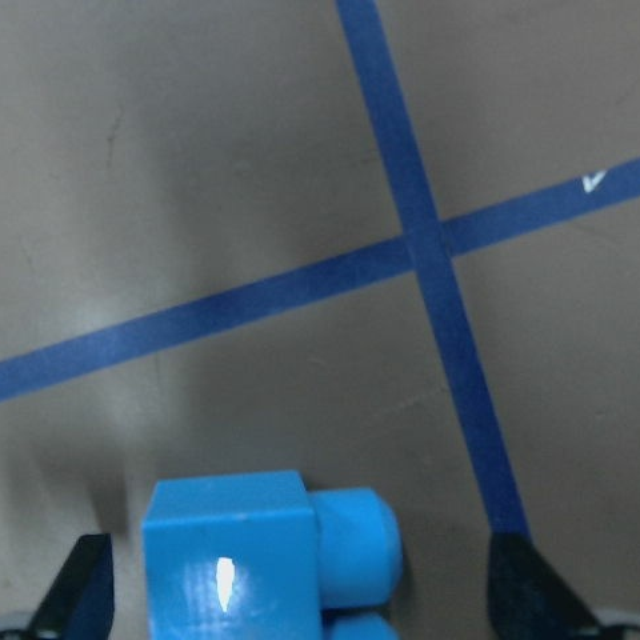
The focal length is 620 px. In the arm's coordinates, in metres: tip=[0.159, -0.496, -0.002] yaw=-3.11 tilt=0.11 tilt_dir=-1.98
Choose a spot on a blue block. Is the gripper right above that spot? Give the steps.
Blue block: at (248, 554)
Going straight down, the gripper lands at: (304, 544)
Gap right in the image ~ -0.016 m
Gap up in the image ~ 0.008 m
Image right, in the arm's axes = (cos(yaw), sin(yaw)) = (cos(-3.11), sin(-3.11)) = (-1.000, -0.032)
Image up, in the arm's axes = (-sin(yaw), cos(yaw)) = (0.032, -1.000)
Move = gap right * image right + gap up * image up = -0.016 * (-1.000, -0.032) + 0.008 * (0.032, -1.000) = (0.016, -0.007) m
New position = tip + move = (0.159, -0.496) + (0.016, -0.007) = (0.175, -0.503) m
Length of the move = sqrt(0.016**2 + (-0.007)**2) = 0.017 m
Lined up (within 0.02 m)? 0.017 < 0.02, so yes
